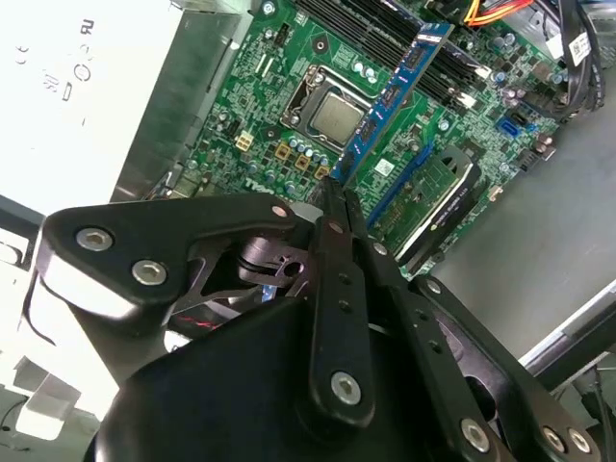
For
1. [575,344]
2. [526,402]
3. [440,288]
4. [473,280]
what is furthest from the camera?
[473,280]

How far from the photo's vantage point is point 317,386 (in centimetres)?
6.4

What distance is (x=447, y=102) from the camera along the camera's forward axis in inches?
11.40

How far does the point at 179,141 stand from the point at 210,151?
0.03 m

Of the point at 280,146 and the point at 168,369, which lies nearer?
the point at 168,369

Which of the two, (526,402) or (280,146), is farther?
(280,146)

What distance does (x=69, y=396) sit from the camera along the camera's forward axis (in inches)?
11.47

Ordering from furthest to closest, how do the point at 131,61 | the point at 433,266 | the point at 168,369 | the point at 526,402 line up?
the point at 433,266 > the point at 131,61 > the point at 526,402 > the point at 168,369

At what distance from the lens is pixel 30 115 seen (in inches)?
6.21

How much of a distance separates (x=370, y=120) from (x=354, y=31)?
4.84 inches

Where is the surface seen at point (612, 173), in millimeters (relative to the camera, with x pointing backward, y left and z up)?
(-245, -199, 35)

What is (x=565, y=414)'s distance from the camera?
0.299 feet

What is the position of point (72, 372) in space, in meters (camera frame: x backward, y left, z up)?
(-0.079, 0.049, -0.030)

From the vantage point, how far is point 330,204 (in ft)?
0.47

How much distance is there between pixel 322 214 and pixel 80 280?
88 millimetres

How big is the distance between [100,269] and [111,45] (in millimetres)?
115

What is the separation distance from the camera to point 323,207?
146 mm

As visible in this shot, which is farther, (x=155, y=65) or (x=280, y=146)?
(x=280, y=146)

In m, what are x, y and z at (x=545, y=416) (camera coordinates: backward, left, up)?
(-0.087, -0.055, -0.043)

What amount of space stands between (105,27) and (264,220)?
0.10 metres

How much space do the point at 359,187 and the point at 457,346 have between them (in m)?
0.23

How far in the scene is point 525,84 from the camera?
28.3 cm

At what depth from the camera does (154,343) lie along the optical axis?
0.07 metres
